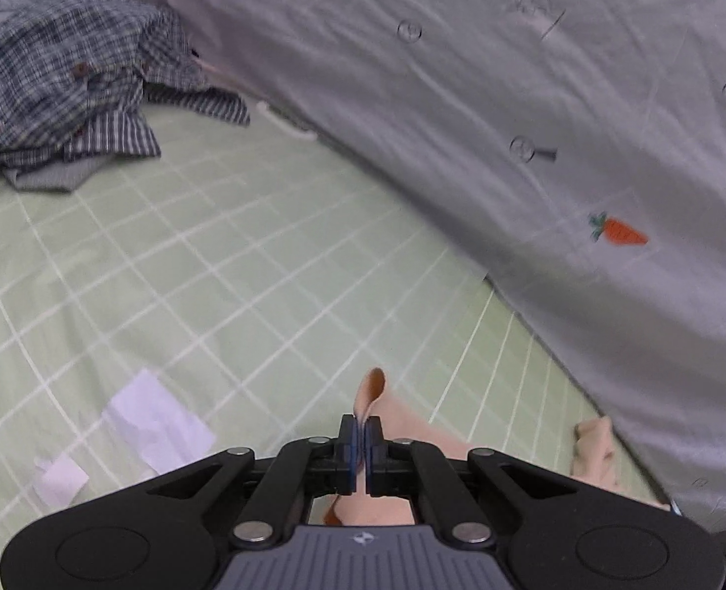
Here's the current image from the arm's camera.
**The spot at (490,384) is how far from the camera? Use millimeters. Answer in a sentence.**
Looking through the camera, the spot at (490,384) is about 323 mm away.

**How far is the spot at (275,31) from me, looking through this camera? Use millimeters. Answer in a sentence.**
The picture puts the spot at (275,31) at a depth of 382 mm.

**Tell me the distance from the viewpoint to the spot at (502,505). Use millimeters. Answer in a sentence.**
The spot at (502,505) has a depth from the camera of 67 mm.

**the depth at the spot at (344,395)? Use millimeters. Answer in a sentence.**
From the look of it, the spot at (344,395) is 236 mm from the camera.

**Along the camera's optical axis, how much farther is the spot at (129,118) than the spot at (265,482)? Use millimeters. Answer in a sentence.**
The spot at (129,118) sits deeper in the scene than the spot at (265,482), by 184 mm.

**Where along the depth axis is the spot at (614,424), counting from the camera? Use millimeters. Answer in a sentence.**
Measured from the camera, the spot at (614,424) is 412 mm away.

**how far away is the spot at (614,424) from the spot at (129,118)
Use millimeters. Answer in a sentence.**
A straight line from the spot at (129,118) to the spot at (614,424) would be 678 mm long.

